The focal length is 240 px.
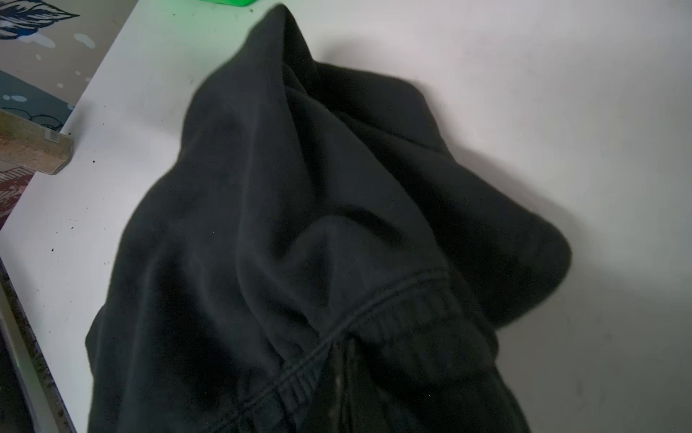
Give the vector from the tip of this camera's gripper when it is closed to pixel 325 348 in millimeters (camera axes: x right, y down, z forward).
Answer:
(-6, -2, -2)

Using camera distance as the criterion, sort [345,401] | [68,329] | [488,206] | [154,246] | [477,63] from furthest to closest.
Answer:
[68,329]
[477,63]
[154,246]
[488,206]
[345,401]

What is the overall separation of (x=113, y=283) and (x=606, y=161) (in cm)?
28.4

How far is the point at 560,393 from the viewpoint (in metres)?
0.117

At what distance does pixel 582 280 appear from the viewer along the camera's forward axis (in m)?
0.124

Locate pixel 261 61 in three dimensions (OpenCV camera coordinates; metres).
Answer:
(-0.046, -0.079, 0.135)

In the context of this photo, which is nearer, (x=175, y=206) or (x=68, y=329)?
(x=175, y=206)

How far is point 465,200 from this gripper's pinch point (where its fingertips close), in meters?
0.088

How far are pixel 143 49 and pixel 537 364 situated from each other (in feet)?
1.912

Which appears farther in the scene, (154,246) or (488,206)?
(154,246)

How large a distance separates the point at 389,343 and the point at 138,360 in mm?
124

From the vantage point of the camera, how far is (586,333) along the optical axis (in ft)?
0.389

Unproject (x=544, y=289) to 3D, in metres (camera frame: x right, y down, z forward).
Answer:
(0.088, 0.031, 0.107)

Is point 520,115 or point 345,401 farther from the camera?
point 520,115

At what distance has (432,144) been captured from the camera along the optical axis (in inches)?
5.63

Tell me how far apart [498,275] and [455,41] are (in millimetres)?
164

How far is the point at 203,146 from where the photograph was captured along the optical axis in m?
0.152

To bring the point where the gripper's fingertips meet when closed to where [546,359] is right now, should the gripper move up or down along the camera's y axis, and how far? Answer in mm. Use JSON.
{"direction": "down", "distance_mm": 19}

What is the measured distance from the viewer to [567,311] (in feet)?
0.404

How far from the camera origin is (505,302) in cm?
11.2

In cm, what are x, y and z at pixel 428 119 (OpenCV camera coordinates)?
(5.2, -5.4, 15.1)

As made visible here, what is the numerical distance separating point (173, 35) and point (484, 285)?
0.485 metres

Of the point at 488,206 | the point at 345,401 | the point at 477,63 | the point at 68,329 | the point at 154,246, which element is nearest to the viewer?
the point at 345,401

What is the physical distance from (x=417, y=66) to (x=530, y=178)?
112mm

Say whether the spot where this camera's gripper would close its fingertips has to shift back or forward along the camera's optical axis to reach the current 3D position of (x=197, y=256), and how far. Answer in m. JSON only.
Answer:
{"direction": "forward", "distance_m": 0.039}

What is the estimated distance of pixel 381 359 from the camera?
7.8 cm

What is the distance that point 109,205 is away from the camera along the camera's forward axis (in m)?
0.302
